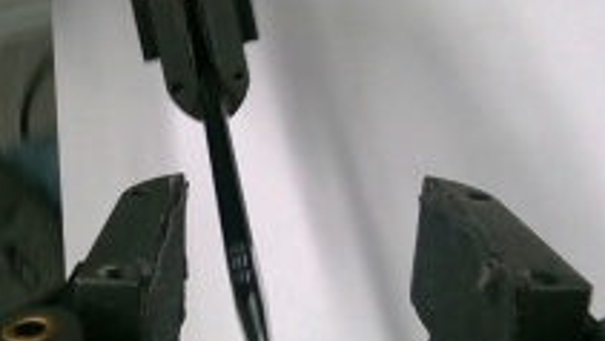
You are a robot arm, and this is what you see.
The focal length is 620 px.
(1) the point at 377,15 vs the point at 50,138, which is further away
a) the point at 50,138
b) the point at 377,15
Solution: a
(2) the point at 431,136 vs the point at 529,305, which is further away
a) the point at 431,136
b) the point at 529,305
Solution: a
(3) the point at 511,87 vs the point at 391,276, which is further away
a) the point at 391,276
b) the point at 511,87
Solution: b
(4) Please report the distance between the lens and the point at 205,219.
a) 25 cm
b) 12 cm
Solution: a
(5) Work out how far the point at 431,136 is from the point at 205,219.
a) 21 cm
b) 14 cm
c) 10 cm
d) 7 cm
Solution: c
